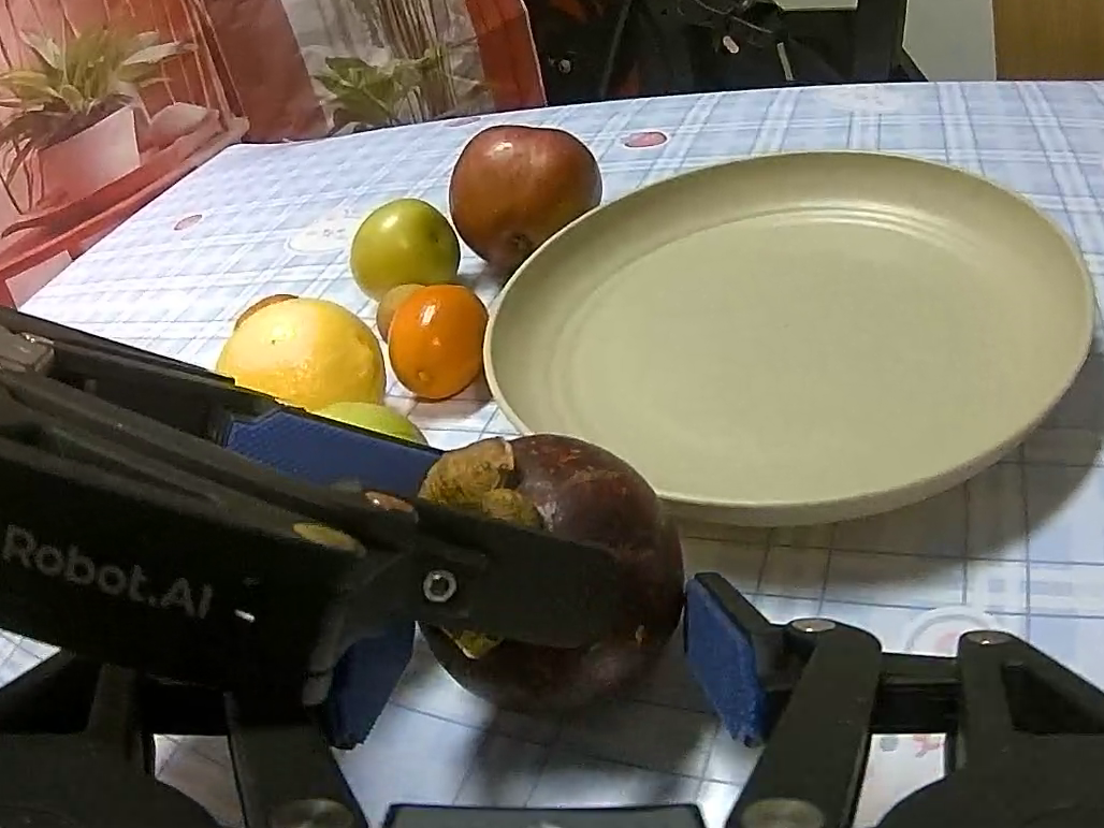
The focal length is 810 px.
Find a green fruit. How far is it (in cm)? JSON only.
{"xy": [403, 244], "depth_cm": 33.4}
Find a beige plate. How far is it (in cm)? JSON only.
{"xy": [785, 336], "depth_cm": 27.1}
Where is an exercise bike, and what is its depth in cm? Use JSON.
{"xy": [630, 6], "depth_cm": 119.4}
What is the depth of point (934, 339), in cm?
24.6
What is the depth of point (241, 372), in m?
0.264
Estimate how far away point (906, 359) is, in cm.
24.3
